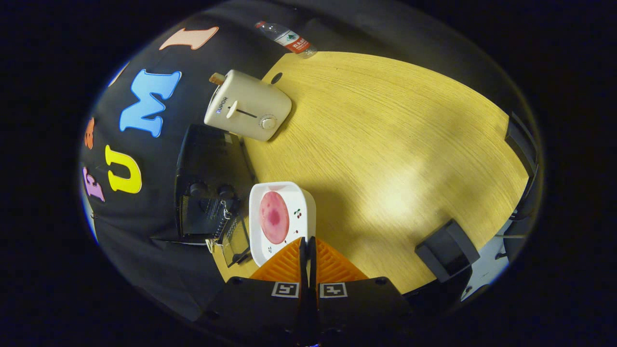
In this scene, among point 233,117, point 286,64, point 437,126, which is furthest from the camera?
point 286,64

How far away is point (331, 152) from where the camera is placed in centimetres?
22.5

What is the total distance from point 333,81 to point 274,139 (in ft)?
0.635

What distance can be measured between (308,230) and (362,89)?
0.807 feet

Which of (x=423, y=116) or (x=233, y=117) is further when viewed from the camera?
(x=233, y=117)

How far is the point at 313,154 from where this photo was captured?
0.246 meters

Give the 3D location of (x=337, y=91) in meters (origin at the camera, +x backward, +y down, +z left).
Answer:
(-0.239, -0.174, -0.044)

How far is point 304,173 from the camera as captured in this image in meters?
0.252

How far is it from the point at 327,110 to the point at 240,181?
25.6cm

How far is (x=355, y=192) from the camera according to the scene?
19.1cm

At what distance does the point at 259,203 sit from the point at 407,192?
214 mm

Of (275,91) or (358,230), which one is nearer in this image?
(358,230)

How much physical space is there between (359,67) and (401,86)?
0.363 feet

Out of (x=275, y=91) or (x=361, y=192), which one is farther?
(x=275, y=91)

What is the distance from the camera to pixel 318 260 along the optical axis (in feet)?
0.329

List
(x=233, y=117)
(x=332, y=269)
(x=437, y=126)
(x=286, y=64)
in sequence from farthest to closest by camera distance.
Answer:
1. (x=286, y=64)
2. (x=233, y=117)
3. (x=437, y=126)
4. (x=332, y=269)

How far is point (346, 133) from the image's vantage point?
0.214 meters

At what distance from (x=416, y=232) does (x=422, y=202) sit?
40 mm

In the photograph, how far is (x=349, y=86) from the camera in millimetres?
224

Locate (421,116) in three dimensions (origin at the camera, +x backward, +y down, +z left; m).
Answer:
(-0.145, -0.085, -0.136)

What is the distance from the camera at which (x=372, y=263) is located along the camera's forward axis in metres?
0.154

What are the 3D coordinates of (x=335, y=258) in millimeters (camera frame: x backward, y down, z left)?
(-101, 72, -17)

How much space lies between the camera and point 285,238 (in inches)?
7.46
